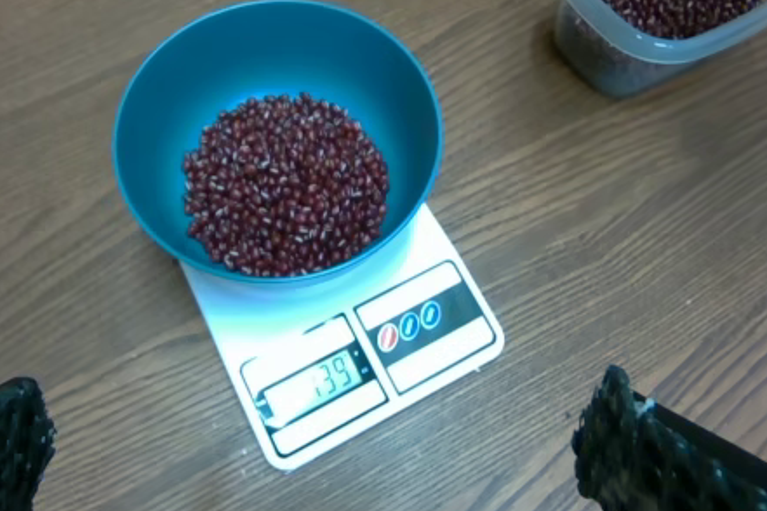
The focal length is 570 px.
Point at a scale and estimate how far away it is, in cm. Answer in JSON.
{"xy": [345, 346], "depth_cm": 32.7}
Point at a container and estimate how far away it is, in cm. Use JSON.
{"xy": [620, 56], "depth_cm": 37.1}
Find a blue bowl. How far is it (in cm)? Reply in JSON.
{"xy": [272, 46], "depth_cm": 34.6}
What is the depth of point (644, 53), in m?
0.351
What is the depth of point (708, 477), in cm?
6.8
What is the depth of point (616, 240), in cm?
37.3
